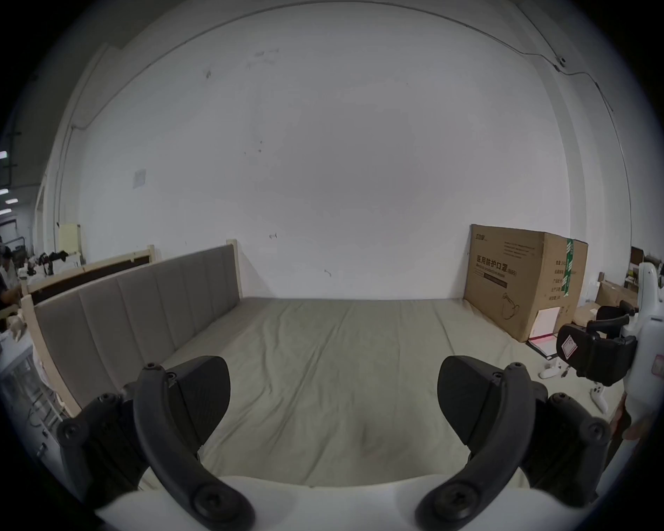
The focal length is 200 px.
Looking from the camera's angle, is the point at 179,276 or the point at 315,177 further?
the point at 315,177

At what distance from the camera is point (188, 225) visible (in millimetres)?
1176

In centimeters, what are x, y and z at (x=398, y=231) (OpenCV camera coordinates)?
(38.9, -20.1, 111.1)

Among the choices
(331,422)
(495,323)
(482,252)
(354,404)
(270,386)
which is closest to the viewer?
(331,422)

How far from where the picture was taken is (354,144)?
101.8 cm

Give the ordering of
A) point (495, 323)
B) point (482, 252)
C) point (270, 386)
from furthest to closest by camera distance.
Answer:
1. point (482, 252)
2. point (495, 323)
3. point (270, 386)

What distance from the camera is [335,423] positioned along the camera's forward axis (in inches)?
15.03

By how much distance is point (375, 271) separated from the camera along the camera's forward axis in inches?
45.93

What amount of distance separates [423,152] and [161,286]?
57.63 inches

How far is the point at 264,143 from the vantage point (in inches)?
40.96

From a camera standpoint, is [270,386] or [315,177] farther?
[315,177]

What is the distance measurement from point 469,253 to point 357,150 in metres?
0.956

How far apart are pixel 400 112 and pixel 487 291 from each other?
3.864 feet

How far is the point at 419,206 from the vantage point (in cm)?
107.1

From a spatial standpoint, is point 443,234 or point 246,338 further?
point 443,234

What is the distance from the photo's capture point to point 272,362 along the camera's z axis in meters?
0.608

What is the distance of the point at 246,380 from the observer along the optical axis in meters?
0.514

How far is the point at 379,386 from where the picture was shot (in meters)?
0.503

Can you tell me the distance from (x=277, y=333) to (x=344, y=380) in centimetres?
38.5

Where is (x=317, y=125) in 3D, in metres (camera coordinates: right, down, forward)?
(-0.090, -0.837, 1.001)

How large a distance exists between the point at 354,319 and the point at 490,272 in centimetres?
80.1

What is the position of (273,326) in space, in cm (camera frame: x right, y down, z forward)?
(-26.8, 27.9, 86.4)

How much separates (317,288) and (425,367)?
0.785 meters
